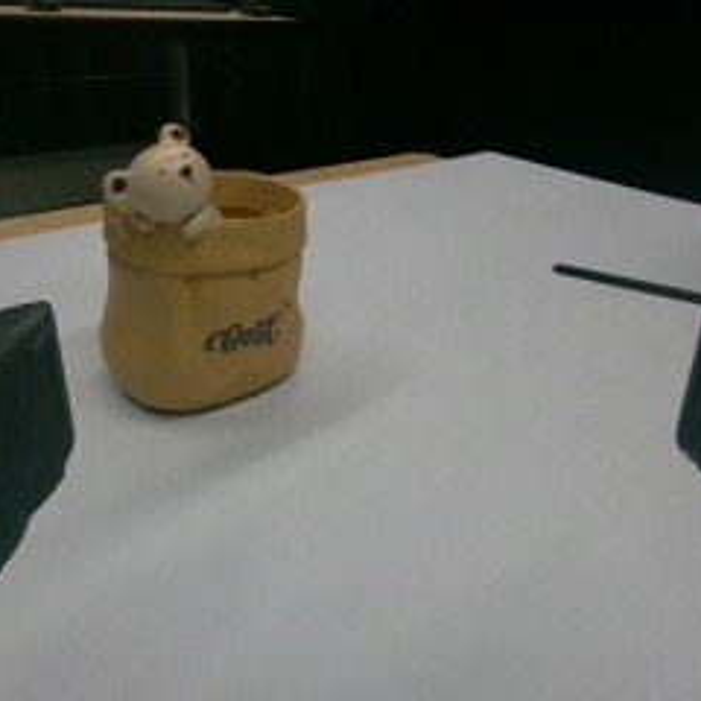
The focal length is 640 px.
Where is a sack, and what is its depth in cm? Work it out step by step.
Position in the image: (202, 290)
Edges: (110, 267), (300, 271)
Apparent span = sqrt((300 - 110)^2 + (271 - 267)^2) = 190 px
Actual span: about 7.1 cm
Distance from the camera = focal length * actual span / apparent span = 640 * 7.1 / 190 = 23.9 cm
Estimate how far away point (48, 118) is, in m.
1.741
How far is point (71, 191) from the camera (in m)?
1.731
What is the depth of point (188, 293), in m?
0.225
